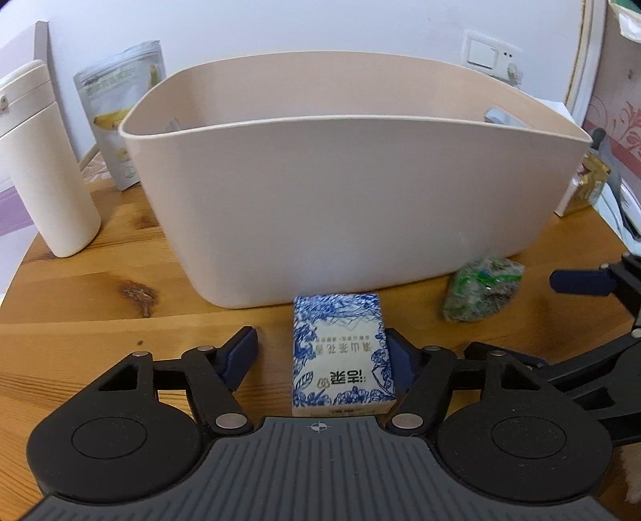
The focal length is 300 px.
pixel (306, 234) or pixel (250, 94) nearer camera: Pixel (306, 234).
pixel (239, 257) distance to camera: 13.3 centimeters.
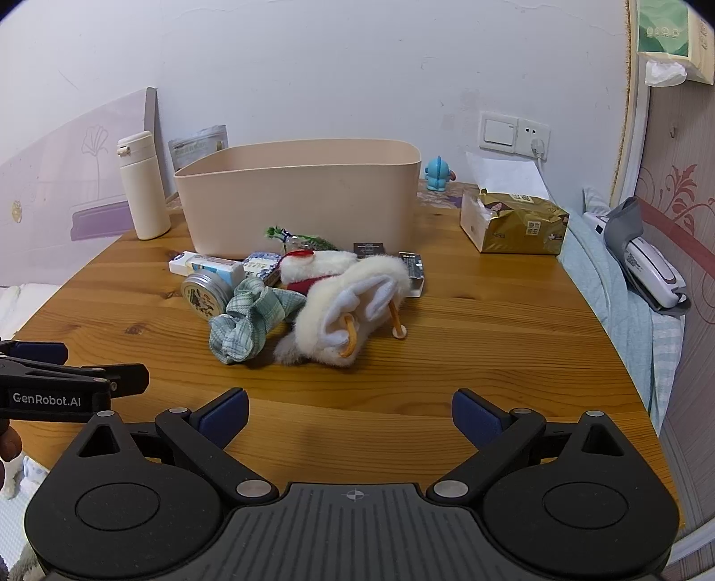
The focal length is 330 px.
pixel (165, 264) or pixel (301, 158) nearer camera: Pixel (165, 264).
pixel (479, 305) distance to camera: 32.2 centimeters.
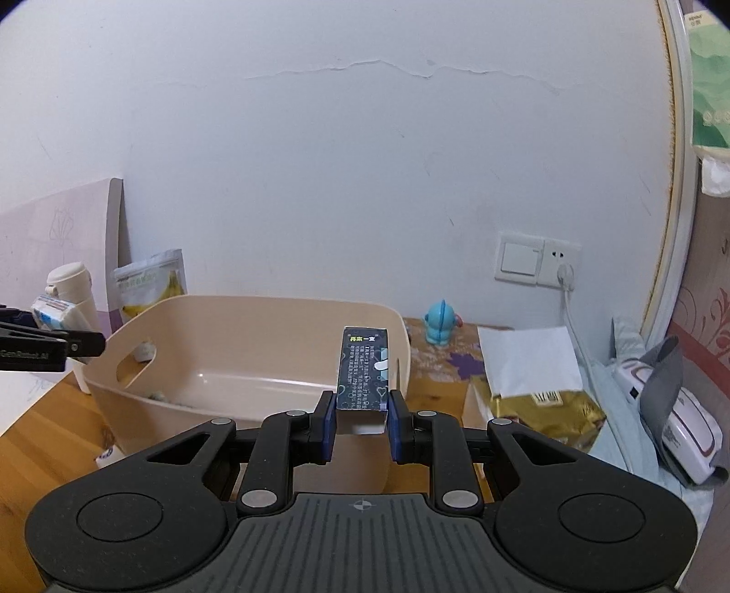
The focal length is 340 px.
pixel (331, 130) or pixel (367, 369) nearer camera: Pixel (367, 369).
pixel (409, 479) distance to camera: 30.2 centimeters.
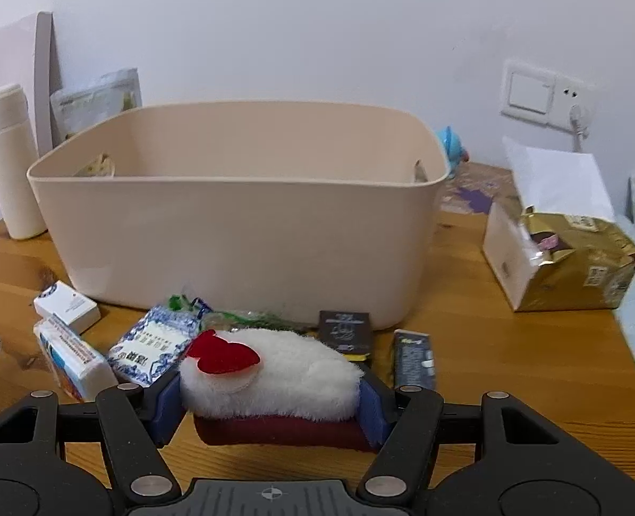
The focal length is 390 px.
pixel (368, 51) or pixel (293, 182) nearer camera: Pixel (293, 182).
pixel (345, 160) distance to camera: 39.3 centimeters.
